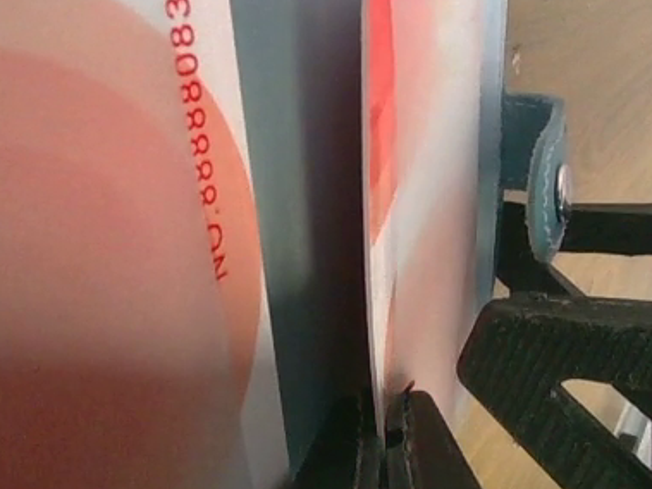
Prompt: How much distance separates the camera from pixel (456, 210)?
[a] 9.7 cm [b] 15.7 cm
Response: a

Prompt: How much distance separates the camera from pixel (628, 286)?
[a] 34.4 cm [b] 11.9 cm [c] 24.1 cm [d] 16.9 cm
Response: a

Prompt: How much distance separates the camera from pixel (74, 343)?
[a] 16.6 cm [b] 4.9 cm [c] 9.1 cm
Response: b

